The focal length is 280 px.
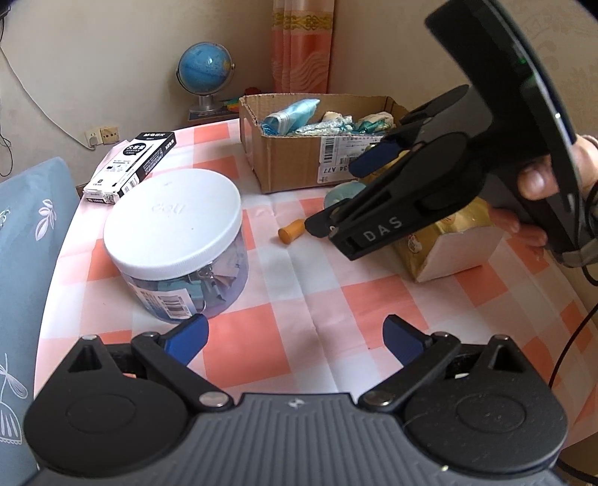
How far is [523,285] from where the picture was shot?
8.71 inches

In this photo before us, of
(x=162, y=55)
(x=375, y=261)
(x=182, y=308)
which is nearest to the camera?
(x=182, y=308)

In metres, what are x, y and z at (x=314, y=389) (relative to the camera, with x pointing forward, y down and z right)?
(0.162, 0.088, 0.012)

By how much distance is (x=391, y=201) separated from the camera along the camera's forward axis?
0.390ft

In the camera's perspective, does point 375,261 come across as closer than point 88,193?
Yes

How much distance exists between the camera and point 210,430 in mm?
49

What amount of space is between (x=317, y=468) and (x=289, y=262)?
196mm

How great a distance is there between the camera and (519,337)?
0.18 m

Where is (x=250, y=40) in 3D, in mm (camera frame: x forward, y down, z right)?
(910, -884, -188)

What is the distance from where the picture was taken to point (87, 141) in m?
0.95

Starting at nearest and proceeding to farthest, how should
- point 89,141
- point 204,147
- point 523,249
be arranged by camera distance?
point 523,249
point 204,147
point 89,141

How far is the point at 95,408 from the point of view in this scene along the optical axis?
4.5 cm

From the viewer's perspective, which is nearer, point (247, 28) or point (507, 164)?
point (507, 164)

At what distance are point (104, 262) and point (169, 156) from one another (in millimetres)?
197

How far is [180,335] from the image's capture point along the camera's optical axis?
108mm

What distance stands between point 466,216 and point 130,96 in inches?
50.17

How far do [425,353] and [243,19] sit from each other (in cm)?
126.2

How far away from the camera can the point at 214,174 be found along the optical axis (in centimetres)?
19.6

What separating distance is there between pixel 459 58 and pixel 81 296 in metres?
0.30

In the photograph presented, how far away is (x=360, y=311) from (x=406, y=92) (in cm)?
50.0

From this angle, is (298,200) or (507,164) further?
(298,200)

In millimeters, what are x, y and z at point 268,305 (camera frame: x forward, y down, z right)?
(204, 40, -20)

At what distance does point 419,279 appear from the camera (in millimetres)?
215
